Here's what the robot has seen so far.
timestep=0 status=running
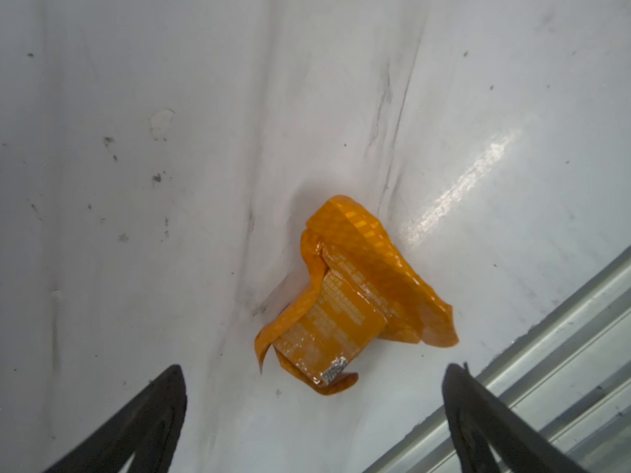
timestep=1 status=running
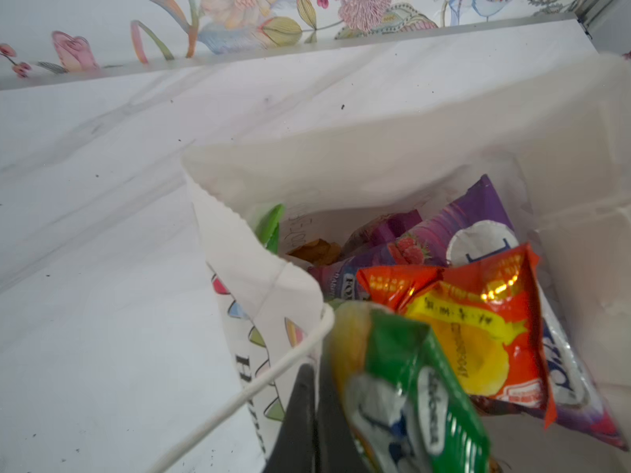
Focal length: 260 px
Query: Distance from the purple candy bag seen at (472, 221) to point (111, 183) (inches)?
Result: The distance of point (111, 183) from the purple candy bag seen at (472, 221) is about 15.9 in.
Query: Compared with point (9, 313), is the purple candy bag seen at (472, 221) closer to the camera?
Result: yes
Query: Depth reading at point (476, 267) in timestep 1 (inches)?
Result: The depth at point (476, 267) in timestep 1 is 4.4 in.
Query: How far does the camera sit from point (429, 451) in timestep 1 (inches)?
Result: In camera coordinates, point (429, 451) in timestep 1 has a depth of 2.9 in.
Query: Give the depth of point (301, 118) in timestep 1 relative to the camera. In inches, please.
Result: The photo places point (301, 118) in timestep 1 at a depth of 15.2 in.
